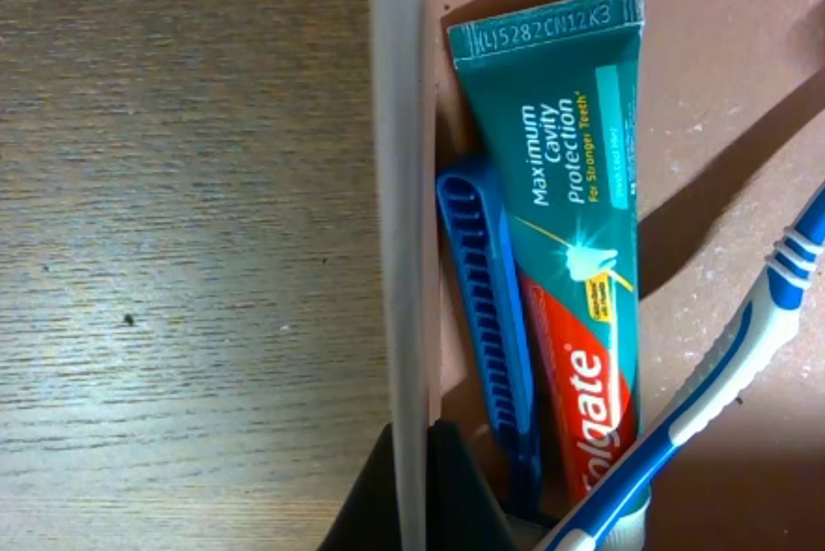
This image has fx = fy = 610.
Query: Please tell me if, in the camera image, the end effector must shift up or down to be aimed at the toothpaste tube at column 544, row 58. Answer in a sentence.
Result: I'd say up.
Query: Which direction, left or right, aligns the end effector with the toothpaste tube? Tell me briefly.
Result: My answer: right.
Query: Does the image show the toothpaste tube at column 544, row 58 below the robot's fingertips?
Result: No.
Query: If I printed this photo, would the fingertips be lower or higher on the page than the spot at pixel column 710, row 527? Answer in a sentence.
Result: The fingertips are higher in the photo.
